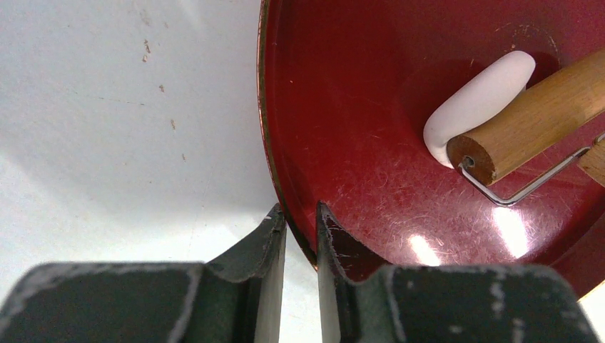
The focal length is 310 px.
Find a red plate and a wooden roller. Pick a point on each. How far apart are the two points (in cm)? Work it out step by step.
Red plate: at (366, 61), depth ~ 14.4 cm
Wooden roller: at (561, 103), depth ~ 14.3 cm
Offset in the image plane ~ 9.4 cm
Depth offset = 14.4 - 14.3 = 0.1 cm
Straight-line distance = sqrt(offset in the image plane**2 + depth offset**2) = sqrt(9.4**2 + 0.1**2) = 9.4 cm
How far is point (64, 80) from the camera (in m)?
0.114
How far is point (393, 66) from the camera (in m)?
0.149
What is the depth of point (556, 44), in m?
0.174
